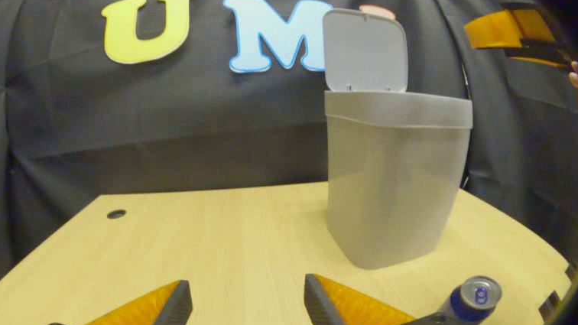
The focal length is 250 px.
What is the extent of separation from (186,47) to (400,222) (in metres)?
0.801

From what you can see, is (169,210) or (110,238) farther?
(169,210)

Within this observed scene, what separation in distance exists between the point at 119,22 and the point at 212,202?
814 mm

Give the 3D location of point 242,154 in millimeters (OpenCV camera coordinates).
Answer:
(-151, -29, 793)

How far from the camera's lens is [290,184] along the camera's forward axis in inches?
32.60

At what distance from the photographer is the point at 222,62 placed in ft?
2.330

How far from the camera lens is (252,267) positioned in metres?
0.396

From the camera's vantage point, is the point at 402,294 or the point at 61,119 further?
the point at 61,119

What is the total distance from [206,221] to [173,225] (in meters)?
0.083

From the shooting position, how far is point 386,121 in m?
0.326

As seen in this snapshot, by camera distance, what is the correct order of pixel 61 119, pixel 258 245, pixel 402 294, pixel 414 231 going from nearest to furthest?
pixel 402 294 → pixel 414 231 → pixel 258 245 → pixel 61 119

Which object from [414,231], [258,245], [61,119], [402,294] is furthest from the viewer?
[61,119]

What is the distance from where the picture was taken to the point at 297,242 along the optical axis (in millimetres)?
483

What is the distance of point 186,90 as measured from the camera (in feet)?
2.309

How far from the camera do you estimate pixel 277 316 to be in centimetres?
28.3

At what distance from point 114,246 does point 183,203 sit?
0.907 ft

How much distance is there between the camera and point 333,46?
18.71 inches

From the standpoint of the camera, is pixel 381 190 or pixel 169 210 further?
pixel 169 210

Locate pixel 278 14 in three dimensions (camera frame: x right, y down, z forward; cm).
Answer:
(-0.5, -59.5, 72.2)

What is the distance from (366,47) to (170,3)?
687 millimetres

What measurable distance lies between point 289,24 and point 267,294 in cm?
87.1

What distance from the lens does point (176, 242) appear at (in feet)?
1.493

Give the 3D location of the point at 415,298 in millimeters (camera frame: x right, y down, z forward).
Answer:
(223, 239, 304)
